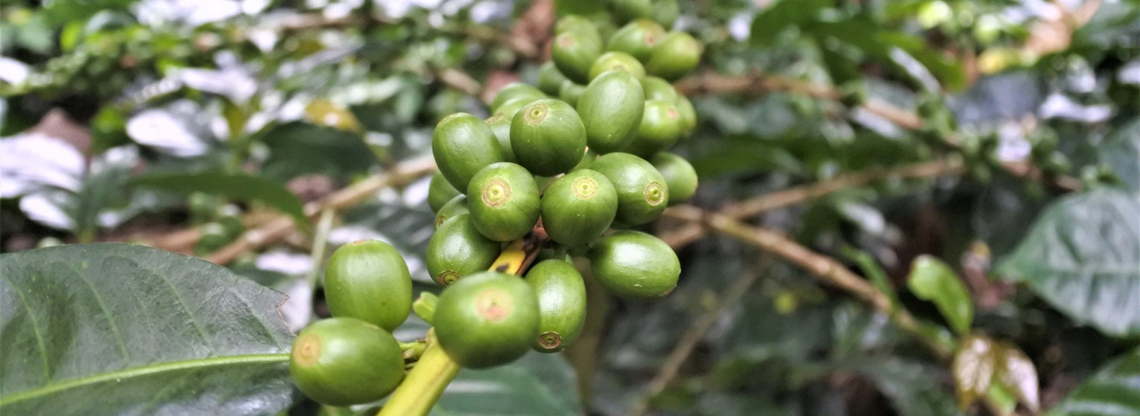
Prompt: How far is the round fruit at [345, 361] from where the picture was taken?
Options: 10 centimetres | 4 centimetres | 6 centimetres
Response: 10 centimetres

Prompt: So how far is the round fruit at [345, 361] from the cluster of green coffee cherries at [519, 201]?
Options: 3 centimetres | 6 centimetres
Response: 3 centimetres

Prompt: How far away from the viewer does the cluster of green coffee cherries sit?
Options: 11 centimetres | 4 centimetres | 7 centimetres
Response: 11 centimetres

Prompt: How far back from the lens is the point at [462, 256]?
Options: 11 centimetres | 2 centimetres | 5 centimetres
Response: 11 centimetres

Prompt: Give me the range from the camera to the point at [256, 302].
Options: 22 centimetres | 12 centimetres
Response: 12 centimetres

